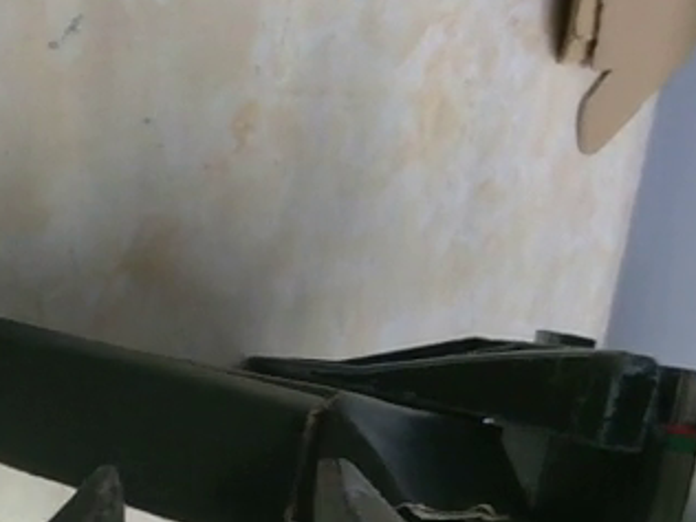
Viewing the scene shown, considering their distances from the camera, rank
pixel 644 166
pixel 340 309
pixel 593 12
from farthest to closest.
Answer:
pixel 644 166, pixel 593 12, pixel 340 309

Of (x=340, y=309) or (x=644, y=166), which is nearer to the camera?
(x=340, y=309)

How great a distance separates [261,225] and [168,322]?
0.155 feet

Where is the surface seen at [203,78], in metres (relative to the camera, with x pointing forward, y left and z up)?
(0.247, 0.038, 0.046)

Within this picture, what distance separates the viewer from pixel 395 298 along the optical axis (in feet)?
1.266

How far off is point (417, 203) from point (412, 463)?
0.217 metres

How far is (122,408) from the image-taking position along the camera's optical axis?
16.7cm

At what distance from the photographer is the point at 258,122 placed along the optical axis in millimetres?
273

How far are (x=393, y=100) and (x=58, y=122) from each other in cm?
16.5

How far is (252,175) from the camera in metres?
0.276

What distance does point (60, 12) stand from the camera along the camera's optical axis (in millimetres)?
199

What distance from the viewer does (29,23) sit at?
0.630 ft

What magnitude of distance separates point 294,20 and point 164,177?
68mm

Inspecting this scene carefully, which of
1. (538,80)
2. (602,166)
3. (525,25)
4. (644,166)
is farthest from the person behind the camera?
(644,166)

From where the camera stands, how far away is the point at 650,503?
0.207 m

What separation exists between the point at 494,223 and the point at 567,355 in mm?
247

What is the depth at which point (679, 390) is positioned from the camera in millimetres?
221

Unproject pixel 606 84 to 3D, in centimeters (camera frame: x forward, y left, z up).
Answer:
(57.5, -14.4, 9.8)

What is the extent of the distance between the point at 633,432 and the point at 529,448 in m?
0.046

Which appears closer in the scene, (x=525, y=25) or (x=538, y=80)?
(x=525, y=25)

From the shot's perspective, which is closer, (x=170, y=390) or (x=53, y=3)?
(x=170, y=390)

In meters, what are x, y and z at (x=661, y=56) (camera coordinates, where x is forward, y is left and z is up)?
(0.650, -0.196, 0.128)

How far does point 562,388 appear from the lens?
0.738 feet
